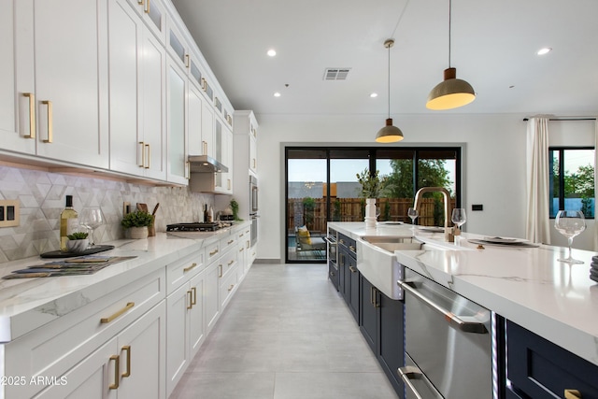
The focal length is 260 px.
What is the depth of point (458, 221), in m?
1.771
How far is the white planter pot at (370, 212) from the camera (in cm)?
314.1
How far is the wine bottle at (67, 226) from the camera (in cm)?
134.4
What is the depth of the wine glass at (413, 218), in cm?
289.0
